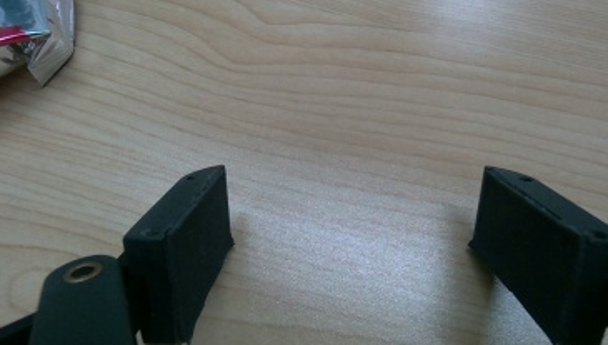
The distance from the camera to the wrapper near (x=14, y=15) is 5 in.
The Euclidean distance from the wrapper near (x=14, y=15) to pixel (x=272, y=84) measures 3 in.
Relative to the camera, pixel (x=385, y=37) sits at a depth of 6 in.
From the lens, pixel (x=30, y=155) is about 5 in away.
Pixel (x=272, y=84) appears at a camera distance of 5 in.
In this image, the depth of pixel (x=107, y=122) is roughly 5 in.
